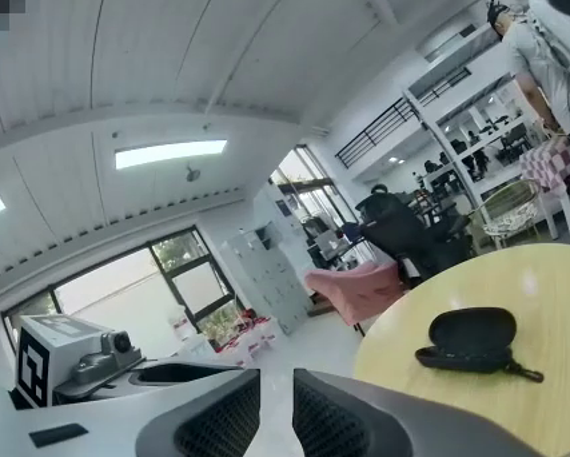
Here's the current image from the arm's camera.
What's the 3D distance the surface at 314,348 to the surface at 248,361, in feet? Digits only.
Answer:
3.1
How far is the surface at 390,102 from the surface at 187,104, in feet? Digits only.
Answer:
22.1
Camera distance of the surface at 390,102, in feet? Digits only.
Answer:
19.6
